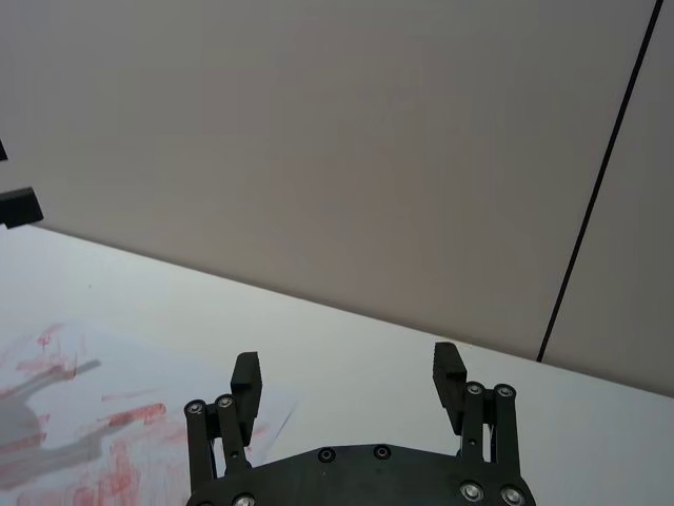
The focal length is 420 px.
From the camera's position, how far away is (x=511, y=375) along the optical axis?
0.40m

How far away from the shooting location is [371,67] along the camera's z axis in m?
0.41

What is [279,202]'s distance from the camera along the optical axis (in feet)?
1.59

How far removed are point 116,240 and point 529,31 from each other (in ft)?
1.84

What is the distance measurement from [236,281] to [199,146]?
0.17 metres

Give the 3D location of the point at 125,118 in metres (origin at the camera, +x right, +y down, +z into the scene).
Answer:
(-0.267, -0.169, 0.514)

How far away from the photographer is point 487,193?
16.18 inches

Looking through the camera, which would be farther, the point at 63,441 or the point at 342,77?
the point at 342,77

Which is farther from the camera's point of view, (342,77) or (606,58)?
(342,77)

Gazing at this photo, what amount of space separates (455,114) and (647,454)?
1.100ft

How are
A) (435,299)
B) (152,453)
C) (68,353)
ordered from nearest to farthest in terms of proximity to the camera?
(152,453) < (68,353) < (435,299)

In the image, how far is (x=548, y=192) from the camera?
1.290 feet

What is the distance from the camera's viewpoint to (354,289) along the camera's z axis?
1.619ft

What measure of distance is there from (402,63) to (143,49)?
30.3 centimetres

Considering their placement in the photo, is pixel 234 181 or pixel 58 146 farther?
pixel 58 146

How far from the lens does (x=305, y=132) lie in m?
0.45

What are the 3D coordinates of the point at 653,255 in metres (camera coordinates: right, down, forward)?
(0.293, 0.002, 0.382)

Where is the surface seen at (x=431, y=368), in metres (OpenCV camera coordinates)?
(0.090, 0.112, 0.402)

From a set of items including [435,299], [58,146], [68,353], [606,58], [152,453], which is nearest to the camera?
[152,453]

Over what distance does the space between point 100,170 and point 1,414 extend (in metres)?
0.34

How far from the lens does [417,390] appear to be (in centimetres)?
37.7

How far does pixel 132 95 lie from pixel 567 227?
51.2 centimetres

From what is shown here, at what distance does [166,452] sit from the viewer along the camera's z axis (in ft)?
1.00
